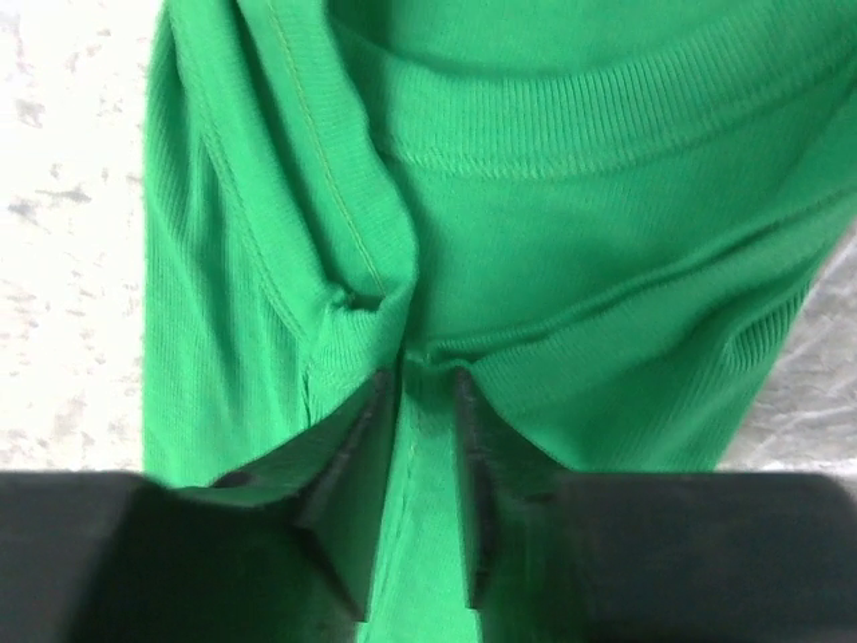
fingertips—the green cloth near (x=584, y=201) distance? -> approximately 7cm
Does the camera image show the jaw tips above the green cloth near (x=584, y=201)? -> no
